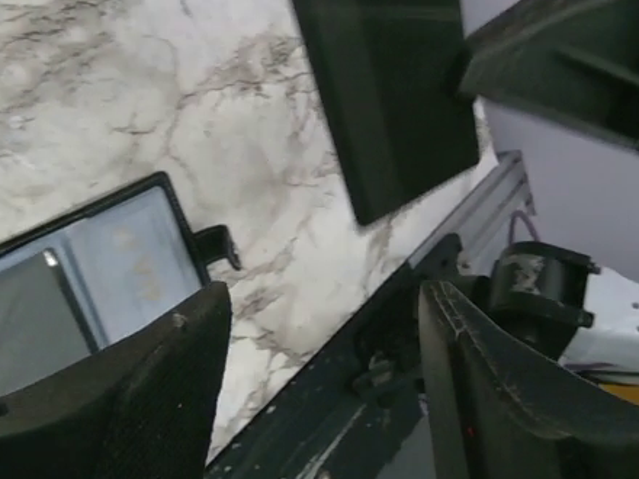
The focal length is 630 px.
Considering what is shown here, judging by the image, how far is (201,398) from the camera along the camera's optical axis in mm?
119

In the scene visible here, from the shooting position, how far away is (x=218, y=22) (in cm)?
40.0

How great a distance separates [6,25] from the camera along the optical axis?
295 millimetres

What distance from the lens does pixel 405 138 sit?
0.196 meters

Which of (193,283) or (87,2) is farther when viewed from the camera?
(193,283)

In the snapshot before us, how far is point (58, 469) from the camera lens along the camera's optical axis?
63 millimetres

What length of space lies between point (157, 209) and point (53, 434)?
0.293m

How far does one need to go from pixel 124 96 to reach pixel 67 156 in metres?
0.049

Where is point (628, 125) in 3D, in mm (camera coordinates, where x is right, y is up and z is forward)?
(111, 41, 218)

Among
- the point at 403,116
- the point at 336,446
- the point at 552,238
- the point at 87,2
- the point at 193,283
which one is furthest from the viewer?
the point at 552,238

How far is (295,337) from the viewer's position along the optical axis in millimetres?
441

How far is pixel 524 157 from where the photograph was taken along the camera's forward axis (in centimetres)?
77.5

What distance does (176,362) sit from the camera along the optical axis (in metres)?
0.102

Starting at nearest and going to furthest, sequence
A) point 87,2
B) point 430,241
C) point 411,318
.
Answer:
point 87,2, point 411,318, point 430,241

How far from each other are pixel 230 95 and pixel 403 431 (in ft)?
1.031

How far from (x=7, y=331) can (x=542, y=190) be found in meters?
0.659

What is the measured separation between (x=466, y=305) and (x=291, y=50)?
368mm

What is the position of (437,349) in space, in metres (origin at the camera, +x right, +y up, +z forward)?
(0.022, -0.020, 0.115)

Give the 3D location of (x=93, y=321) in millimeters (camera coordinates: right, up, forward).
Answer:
(-109, -40, 313)

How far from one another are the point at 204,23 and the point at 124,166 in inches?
4.37

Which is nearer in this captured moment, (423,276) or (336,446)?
(336,446)

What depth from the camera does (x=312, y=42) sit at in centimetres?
16.8

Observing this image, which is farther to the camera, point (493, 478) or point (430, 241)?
point (430, 241)
